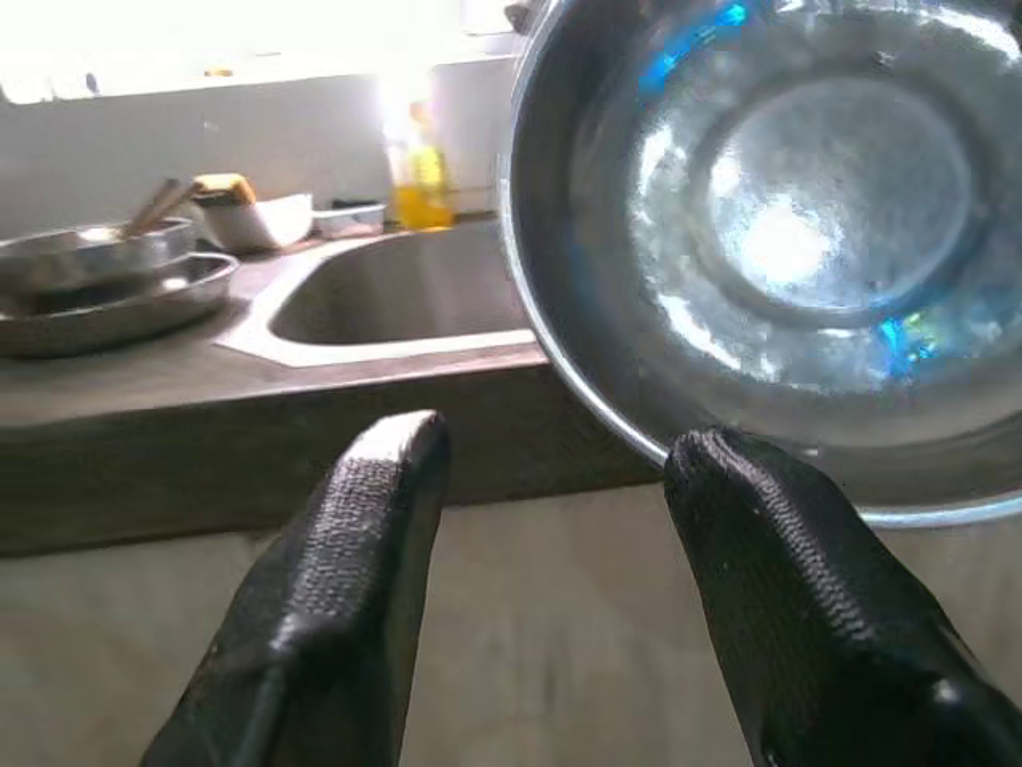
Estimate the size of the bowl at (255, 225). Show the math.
Actual span ≈ 12.0 cm
Edges: (206, 232), (312, 218)
Apparent span = sqrt((312 - 206)^2 + (232 - 218)^2) = 107 px
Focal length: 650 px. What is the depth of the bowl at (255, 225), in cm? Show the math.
Depth = focal length * actual span / apparent span = 650 * 12.0 / 107 = 72.9 cm
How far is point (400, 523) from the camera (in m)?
0.069
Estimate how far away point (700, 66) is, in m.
0.166
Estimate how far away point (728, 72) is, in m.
0.165
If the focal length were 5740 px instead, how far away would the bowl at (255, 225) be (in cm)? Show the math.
Depth = focal length * actual span / apparent span = 5740 * 12.0 / 107 = 643.7 cm
